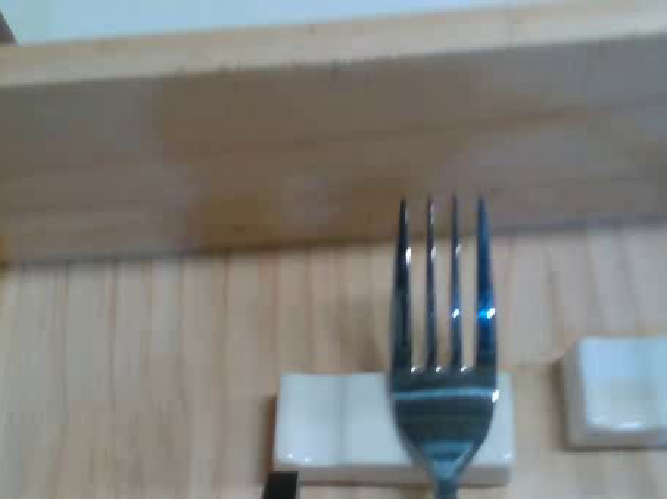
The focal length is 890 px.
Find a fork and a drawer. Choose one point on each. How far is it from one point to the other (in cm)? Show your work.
Fork: at (443, 404), depth ≈ 26.8 cm
Drawer: at (162, 234), depth ≈ 30.7 cm
Gap across the image ≈ 10.8 cm
Depth gap = 30.7 - 26.8 = 3.9 cm
Total distance = √(gap across the image² + depth gap²) = √(10.8² + 3.9²) = 11.5 cm
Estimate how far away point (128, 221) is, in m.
0.298
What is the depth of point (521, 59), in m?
0.236
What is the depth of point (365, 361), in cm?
30.2
